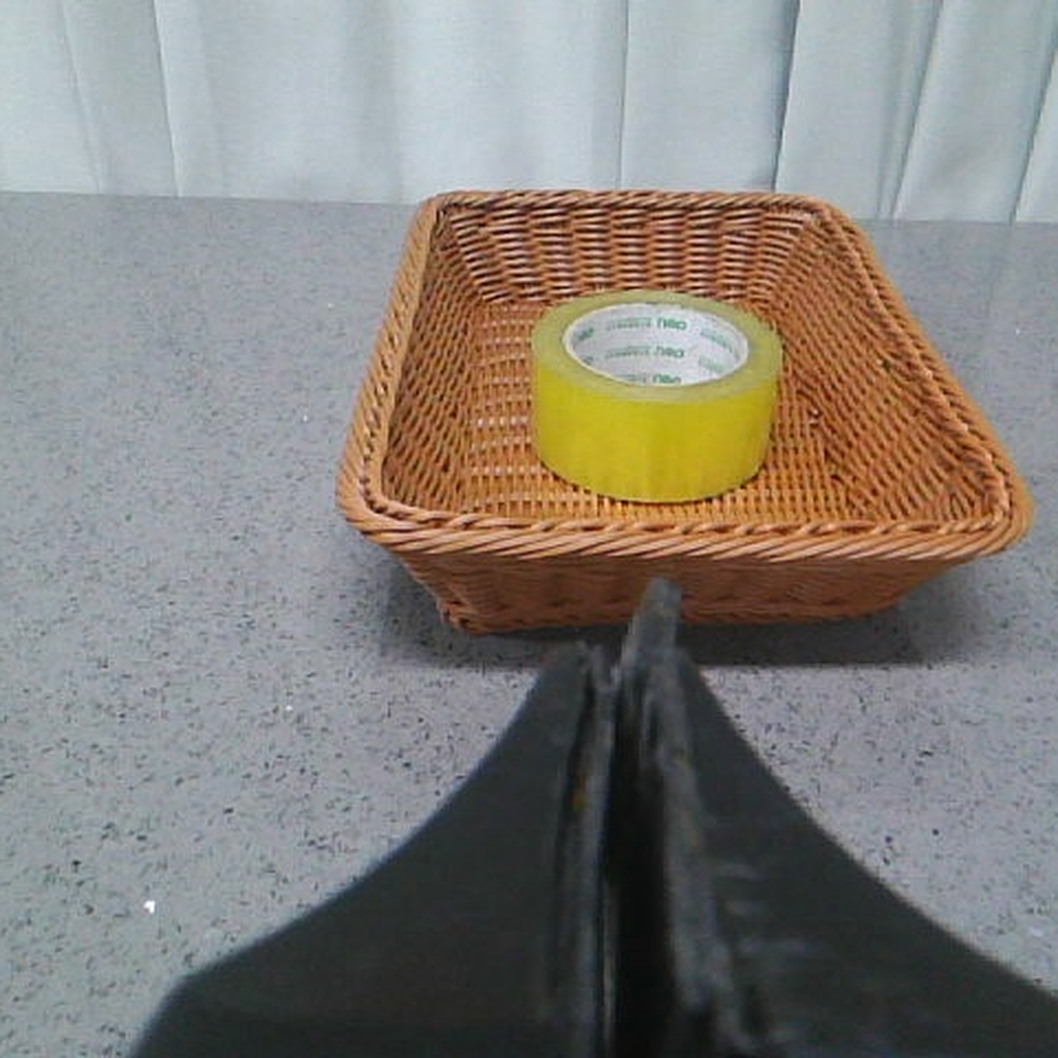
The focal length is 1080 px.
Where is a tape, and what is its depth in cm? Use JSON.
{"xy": [640, 435], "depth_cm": 44.3}
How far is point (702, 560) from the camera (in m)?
0.355
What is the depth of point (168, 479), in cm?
48.0
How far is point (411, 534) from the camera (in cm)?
34.2
